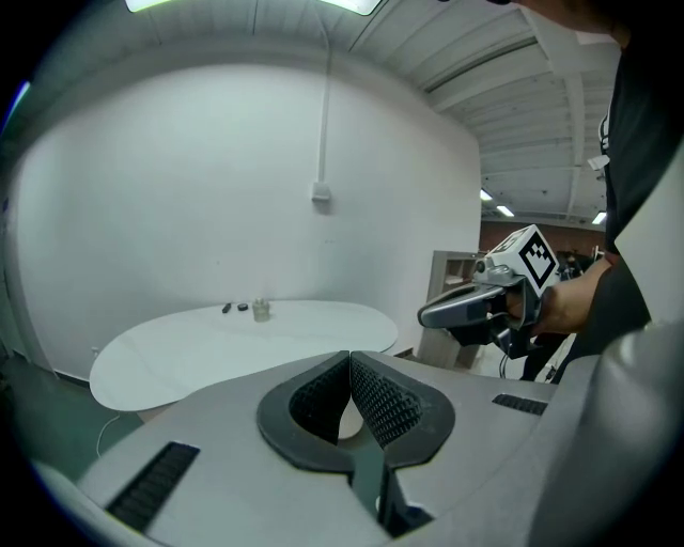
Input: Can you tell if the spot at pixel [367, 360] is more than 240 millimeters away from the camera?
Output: Nope.
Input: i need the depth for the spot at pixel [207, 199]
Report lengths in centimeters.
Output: About 60.9 centimeters.
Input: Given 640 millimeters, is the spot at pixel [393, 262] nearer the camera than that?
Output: Nope.
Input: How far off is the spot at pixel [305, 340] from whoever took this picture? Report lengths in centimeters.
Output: About 53.8 centimeters.
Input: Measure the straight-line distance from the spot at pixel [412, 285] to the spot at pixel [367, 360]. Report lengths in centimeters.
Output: About 130.4 centimeters.
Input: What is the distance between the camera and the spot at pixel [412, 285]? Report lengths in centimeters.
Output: About 128.0 centimeters.
